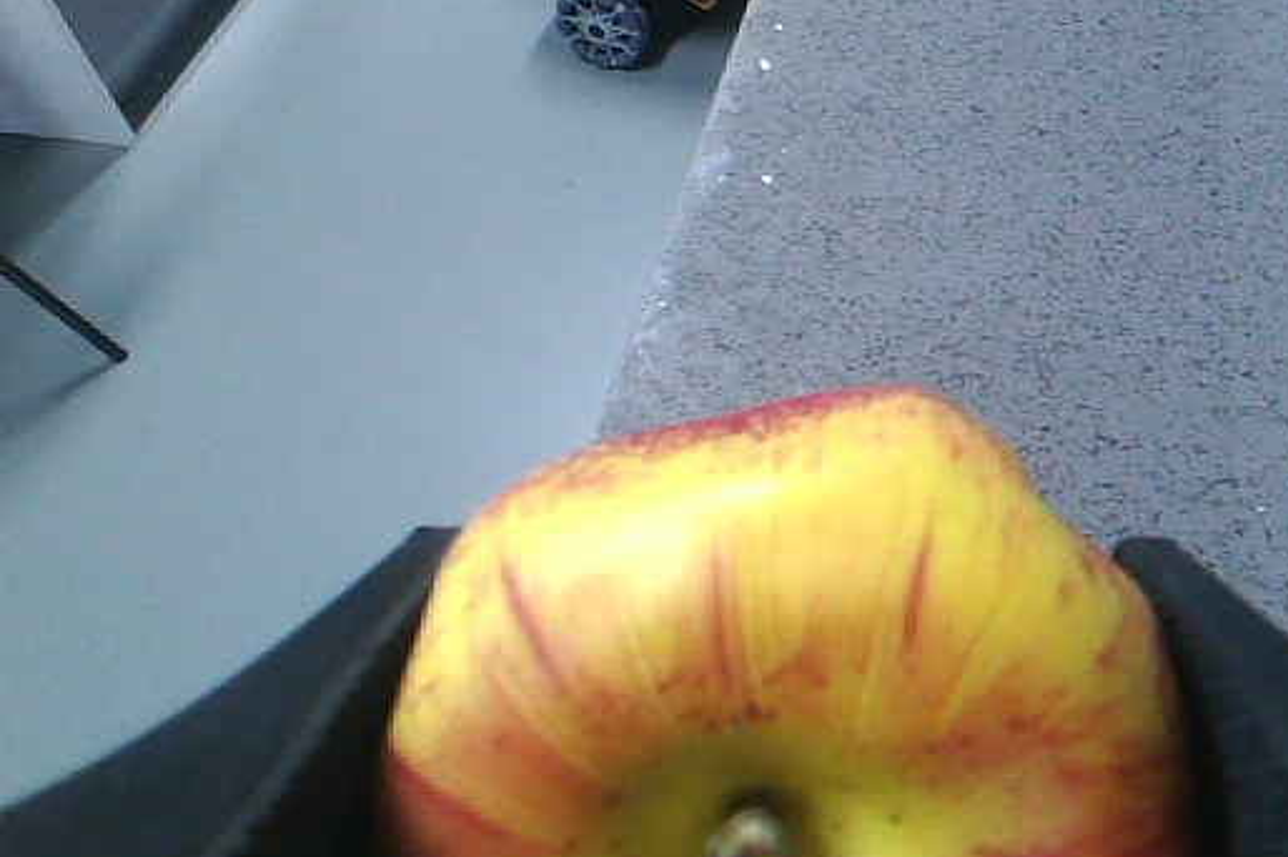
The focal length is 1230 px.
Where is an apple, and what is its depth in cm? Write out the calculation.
Location: (770, 680)
Opposite edges: (407, 671), (1168, 671)
Span in pixels = 1168 - 407 = 761 px
Real span ~ 5.8 cm
Distance = focal length * real span / span in pixels = 1230 * 5.8 / 761 = 9.4 cm
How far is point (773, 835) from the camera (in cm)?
9.1
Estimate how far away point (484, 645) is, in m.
0.090
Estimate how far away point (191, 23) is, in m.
2.069
